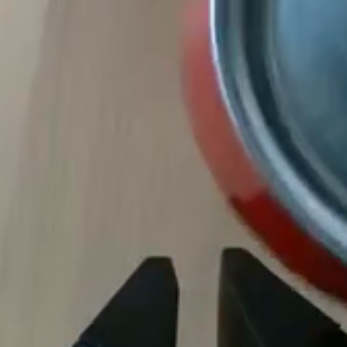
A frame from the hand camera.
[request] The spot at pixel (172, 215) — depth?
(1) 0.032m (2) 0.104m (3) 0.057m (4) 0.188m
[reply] (4)
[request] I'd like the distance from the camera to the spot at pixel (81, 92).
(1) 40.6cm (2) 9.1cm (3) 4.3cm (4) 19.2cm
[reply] (4)
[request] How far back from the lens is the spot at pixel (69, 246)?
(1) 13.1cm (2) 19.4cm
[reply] (2)
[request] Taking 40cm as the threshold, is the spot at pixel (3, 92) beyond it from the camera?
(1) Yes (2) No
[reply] (2)
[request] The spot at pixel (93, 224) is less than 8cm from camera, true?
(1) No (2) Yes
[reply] (1)
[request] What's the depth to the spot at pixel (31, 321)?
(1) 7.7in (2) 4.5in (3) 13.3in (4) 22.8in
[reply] (1)
